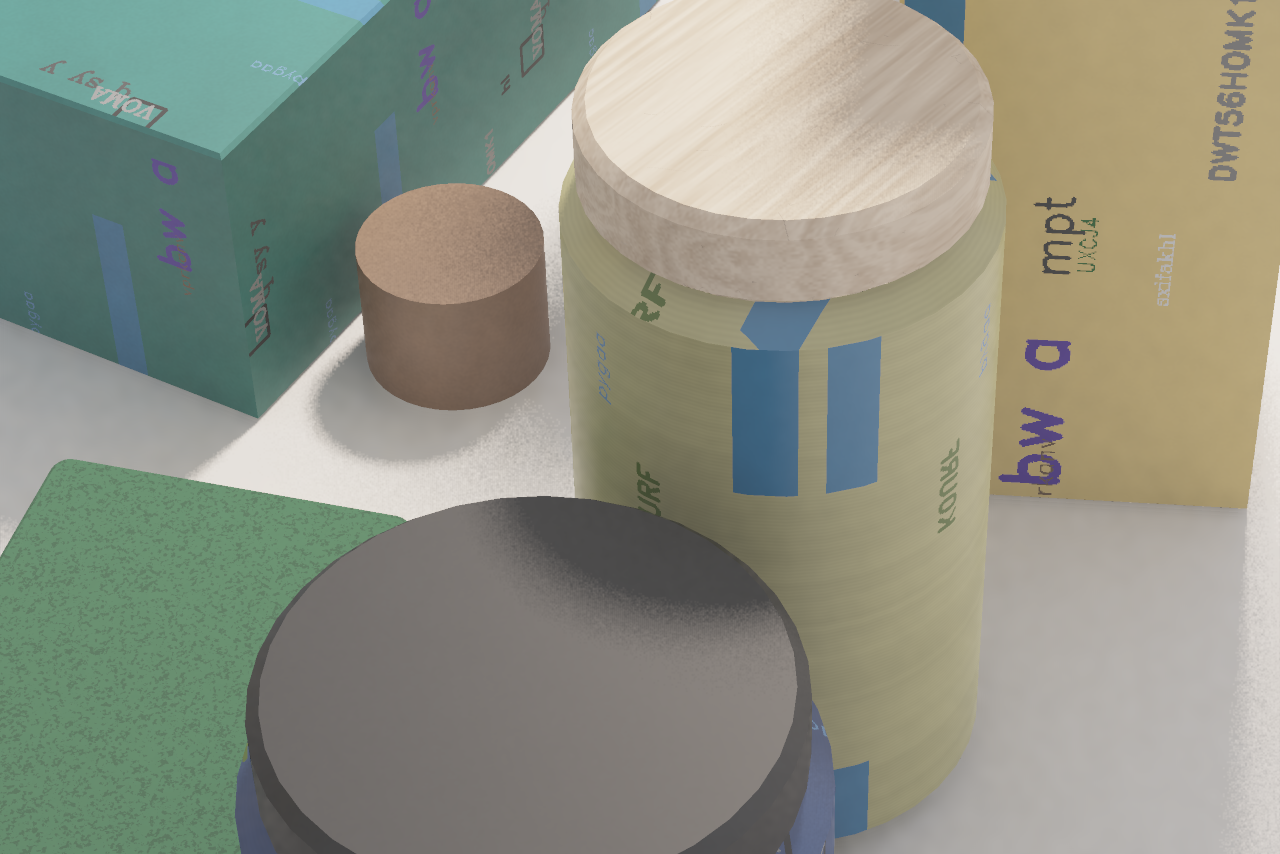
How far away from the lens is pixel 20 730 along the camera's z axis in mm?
542

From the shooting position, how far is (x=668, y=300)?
47.6cm

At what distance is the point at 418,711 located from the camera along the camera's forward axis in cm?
44.8

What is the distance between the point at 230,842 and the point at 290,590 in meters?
0.06

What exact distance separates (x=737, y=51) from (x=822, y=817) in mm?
114

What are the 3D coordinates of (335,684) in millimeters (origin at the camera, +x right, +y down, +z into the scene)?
(-41, 35, 452)

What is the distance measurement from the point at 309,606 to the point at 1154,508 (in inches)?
7.92

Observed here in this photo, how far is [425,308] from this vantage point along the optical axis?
2.019 feet

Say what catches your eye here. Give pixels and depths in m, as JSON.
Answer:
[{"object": "jar", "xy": [802, 340], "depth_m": 0.471}]

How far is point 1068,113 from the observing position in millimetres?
550

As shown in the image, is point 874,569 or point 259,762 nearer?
point 259,762

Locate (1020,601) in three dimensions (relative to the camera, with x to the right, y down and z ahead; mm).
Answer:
(67, 31, 591)

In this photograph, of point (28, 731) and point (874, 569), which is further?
point (28, 731)

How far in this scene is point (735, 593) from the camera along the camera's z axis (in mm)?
463

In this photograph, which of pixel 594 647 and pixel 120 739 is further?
pixel 120 739

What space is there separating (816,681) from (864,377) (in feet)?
0.20

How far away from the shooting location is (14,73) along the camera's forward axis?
0.61 meters

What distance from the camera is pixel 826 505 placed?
1.616 ft
